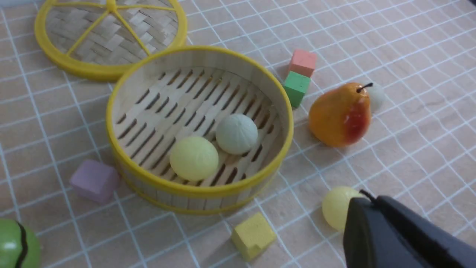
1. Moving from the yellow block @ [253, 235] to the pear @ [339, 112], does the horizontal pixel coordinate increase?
yes
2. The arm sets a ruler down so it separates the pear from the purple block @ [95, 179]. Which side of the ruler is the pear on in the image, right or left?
right
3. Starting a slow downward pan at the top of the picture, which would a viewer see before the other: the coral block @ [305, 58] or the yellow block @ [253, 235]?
the coral block
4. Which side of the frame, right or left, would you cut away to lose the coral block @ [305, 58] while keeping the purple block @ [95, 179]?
right
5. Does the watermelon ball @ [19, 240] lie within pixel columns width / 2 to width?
no
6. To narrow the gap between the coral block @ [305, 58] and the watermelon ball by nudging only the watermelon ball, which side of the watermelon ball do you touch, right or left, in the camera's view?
left
